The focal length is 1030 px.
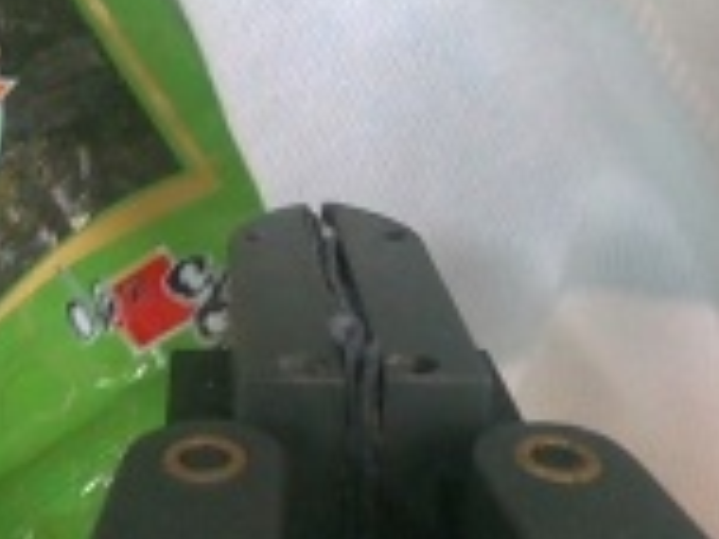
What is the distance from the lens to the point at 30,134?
14.1 centimetres

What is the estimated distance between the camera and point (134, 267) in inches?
5.54

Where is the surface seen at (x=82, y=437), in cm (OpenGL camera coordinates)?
(-3.7, -2.3, -13.6)

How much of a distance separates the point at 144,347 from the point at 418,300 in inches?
2.33

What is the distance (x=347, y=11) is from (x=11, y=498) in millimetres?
77

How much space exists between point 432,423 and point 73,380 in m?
0.071

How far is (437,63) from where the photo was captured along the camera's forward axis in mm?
125

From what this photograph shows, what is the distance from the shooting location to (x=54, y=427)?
0.134 m

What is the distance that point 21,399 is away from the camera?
134 millimetres

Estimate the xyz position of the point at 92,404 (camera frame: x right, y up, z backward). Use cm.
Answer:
(-3.6, -1.8, -13.6)

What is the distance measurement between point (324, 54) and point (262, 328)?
0.056 metres

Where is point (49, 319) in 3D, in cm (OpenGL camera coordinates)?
(-4.2, -0.7, -13.7)

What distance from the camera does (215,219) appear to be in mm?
144

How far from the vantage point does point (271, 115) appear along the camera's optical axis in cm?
13.8

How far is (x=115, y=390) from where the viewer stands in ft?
0.449

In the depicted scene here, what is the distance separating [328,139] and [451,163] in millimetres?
16

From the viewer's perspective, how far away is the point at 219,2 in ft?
0.454
